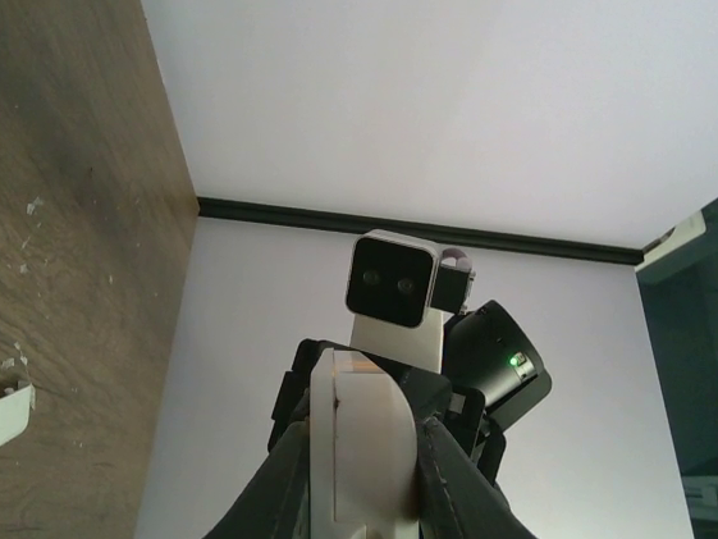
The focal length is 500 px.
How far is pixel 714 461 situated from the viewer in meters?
2.664

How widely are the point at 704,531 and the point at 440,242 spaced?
8.733ft

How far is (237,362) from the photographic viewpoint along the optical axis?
0.872 metres

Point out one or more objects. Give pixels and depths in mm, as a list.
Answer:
- remote control (376, 437): 77 mm

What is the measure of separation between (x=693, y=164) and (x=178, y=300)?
0.885 m

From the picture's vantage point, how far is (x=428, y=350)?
264mm

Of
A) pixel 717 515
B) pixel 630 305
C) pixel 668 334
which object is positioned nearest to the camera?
pixel 630 305

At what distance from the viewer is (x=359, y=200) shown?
948mm

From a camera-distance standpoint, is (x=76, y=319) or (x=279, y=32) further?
(x=279, y=32)

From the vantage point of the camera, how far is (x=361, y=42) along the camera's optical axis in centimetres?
61.4

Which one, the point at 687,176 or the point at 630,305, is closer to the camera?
the point at 687,176

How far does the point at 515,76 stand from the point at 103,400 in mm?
635

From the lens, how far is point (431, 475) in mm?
73

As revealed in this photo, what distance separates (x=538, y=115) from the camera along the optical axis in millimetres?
720

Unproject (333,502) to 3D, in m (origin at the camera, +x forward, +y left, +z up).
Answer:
(0.074, 0.004, -0.034)

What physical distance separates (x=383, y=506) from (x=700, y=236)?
3.161 meters

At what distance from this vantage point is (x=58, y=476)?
0.449 meters

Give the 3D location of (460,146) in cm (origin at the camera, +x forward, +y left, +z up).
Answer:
(79.1, -16.0, 19.4)
